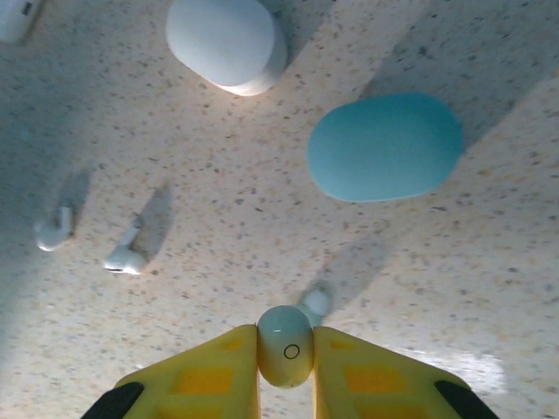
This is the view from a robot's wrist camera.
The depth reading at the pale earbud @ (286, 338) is 83 millimeters.
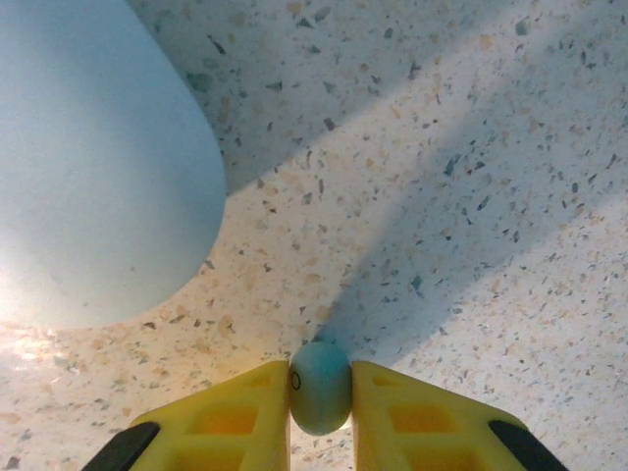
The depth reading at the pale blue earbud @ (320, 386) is 84 millimeters.
